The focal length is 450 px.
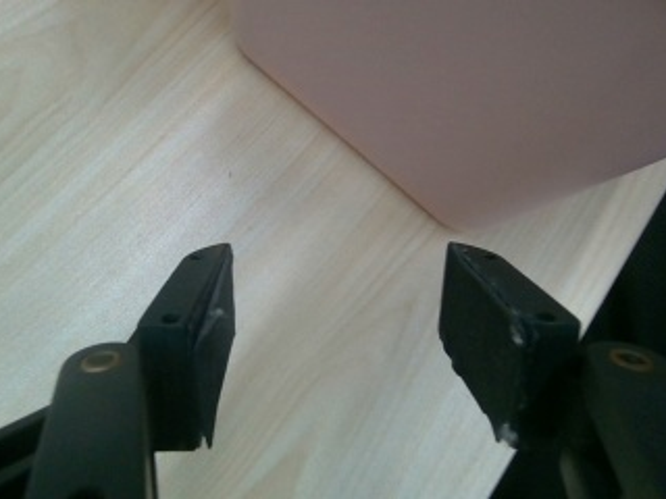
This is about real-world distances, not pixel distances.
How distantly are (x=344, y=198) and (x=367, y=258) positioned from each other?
27mm

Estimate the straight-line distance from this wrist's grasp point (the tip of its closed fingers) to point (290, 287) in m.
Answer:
0.068

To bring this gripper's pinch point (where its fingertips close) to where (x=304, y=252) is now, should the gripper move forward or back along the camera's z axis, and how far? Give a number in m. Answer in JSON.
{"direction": "forward", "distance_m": 0.070}

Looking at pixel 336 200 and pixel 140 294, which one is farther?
pixel 336 200

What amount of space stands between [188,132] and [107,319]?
0.081 metres

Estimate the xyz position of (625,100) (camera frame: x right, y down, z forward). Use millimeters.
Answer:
(65, -34, 107)

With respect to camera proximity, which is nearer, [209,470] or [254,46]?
[209,470]

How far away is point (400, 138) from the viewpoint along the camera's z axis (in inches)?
6.60

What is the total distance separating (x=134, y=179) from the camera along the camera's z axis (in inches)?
6.76

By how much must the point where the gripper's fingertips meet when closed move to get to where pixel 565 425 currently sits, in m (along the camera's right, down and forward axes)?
(0.037, 0.021, -0.039)

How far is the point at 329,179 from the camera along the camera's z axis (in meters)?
0.193

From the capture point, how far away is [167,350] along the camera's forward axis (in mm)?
70

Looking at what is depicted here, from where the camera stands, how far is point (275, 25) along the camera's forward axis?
0.160 meters

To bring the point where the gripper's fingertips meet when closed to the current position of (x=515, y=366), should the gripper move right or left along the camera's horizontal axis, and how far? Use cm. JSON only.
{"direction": "right", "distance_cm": 2.9}

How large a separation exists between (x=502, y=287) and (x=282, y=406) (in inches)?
4.40

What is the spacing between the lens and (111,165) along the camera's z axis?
0.560ft

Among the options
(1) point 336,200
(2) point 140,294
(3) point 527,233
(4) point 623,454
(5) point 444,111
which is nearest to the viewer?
(4) point 623,454

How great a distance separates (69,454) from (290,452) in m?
0.130

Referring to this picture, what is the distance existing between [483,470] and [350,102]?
0.154m

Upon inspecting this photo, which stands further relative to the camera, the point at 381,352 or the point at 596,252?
the point at 596,252

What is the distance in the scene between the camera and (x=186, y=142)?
0.592 ft

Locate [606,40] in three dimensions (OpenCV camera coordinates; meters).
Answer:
(0.056, -0.043, 0.098)

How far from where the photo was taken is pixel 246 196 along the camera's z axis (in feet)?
0.598

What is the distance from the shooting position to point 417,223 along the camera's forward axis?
200 mm

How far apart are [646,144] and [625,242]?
0.445 ft

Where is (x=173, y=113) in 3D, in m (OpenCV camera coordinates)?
(-0.066, -0.056, 0.181)

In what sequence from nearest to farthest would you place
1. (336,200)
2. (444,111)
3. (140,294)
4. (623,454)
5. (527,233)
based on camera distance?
(623,454) → (444,111) → (140,294) → (336,200) → (527,233)
